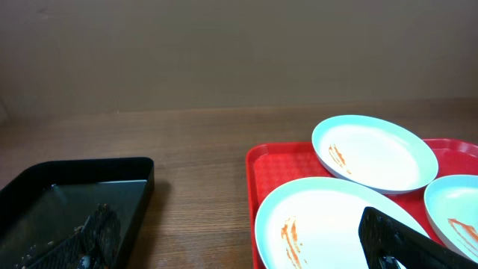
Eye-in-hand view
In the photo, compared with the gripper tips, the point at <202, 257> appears lower.
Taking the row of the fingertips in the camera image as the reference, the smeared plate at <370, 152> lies above it.
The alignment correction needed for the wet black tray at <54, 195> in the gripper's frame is 272 mm left and 162 mm down.
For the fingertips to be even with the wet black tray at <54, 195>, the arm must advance 205 mm.
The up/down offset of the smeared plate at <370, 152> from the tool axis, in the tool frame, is 140 mm down.
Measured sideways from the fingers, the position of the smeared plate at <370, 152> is 228 mm right.
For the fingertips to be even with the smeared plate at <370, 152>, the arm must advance 293 mm.
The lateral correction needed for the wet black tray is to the left.
